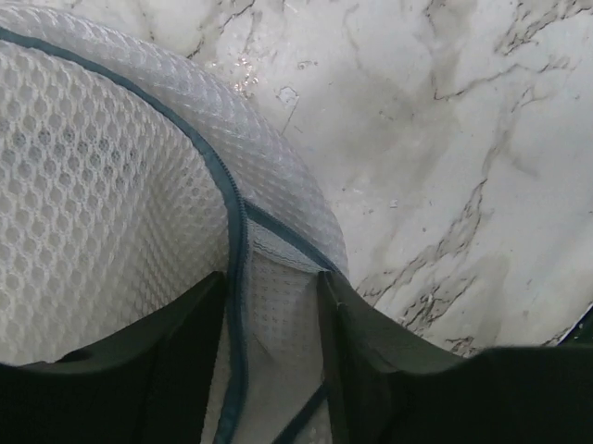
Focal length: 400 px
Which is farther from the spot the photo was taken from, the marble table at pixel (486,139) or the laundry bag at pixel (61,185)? The marble table
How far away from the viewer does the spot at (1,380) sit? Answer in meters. 0.035 meters
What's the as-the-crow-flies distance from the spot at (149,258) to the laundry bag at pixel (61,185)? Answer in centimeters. 4.0 centimeters
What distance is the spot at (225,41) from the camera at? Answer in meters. 0.145 meters
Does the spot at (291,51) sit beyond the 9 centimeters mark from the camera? Yep
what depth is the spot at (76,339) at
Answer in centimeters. 14.8 centimeters
